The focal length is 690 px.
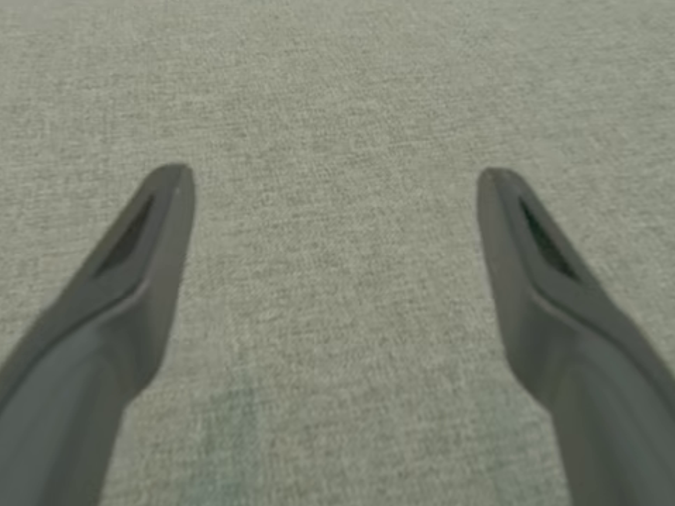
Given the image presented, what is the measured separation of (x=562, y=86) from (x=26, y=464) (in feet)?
0.652

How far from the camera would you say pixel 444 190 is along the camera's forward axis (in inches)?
7.13

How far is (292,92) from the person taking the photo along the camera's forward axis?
213mm

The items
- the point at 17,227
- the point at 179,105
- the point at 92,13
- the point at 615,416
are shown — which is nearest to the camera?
the point at 615,416

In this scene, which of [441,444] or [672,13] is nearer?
[441,444]

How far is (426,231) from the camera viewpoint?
17.0cm

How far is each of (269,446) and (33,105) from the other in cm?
13.6

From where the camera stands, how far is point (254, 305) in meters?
0.152

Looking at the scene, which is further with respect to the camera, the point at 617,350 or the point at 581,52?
the point at 581,52

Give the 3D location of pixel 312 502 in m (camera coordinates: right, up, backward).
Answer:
(-0.004, -0.042, -0.124)

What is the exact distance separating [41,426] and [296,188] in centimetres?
11.8

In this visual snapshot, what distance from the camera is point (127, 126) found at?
198mm

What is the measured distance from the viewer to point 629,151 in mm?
195

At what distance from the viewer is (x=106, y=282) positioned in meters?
0.082

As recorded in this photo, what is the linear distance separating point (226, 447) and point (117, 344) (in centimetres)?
5.6

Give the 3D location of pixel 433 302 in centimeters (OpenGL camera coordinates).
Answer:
(2.1, -1.0, -15.5)

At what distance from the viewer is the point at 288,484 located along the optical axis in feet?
0.414

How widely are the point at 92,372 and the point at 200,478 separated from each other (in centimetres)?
5.7

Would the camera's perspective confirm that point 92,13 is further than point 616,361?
Yes

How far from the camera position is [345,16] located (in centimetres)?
25.8

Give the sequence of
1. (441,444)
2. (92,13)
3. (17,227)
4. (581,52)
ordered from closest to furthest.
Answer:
(441,444) → (17,227) → (581,52) → (92,13)

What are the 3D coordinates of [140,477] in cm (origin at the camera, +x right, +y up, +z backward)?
(-3.4, -3.9, -12.6)

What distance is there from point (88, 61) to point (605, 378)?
0.675ft
